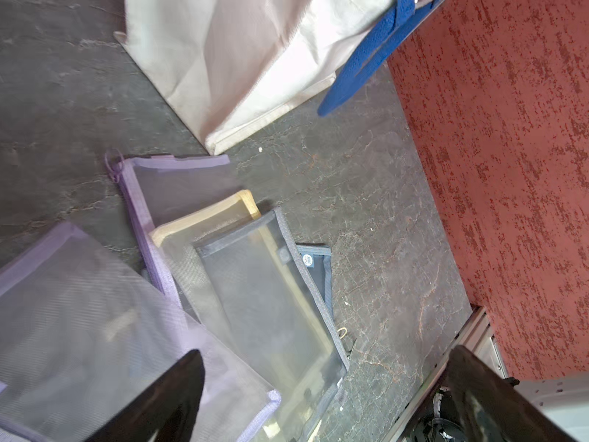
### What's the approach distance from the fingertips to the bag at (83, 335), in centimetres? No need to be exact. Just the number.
8

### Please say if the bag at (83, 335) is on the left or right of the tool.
left

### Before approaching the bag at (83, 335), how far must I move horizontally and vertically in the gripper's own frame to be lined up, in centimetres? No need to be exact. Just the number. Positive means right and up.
-20, -8

